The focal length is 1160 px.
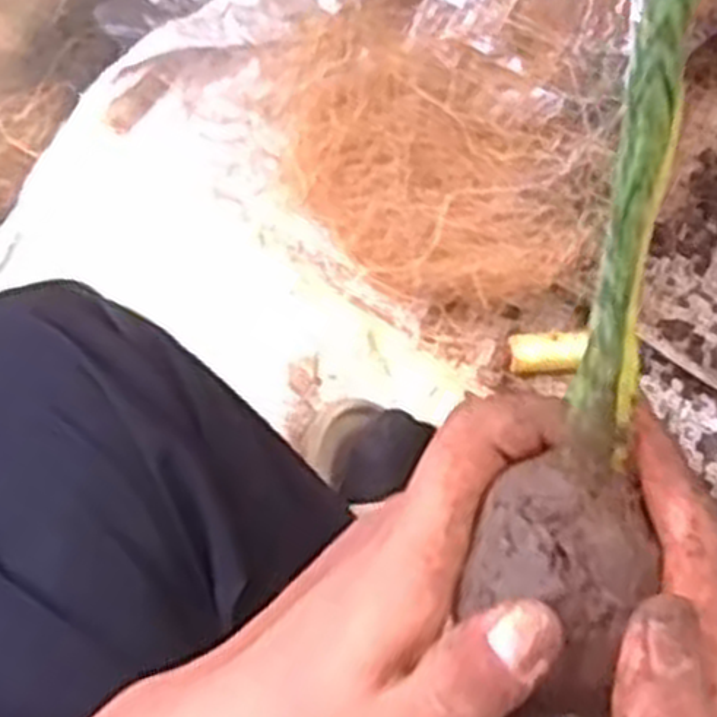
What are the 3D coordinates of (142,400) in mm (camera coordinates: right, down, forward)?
(-95, 17, 545)

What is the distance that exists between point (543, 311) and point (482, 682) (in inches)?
19.24

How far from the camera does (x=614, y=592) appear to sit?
289 millimetres

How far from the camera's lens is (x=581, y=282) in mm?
739

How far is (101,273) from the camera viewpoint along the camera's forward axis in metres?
0.806

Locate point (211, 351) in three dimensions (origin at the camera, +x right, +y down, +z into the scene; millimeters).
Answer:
(-93, -7, 777)

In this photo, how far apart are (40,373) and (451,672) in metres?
0.290

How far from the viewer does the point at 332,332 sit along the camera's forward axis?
0.781 meters

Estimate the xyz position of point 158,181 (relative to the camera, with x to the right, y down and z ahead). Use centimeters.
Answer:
(-13.6, -12.3, 81.8)

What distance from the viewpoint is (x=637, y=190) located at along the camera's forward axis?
25.1 cm

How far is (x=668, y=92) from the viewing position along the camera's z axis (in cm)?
24.0

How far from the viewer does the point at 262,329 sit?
78.6 centimetres

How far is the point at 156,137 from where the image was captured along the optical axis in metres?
0.825

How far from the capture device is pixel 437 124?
0.735 metres
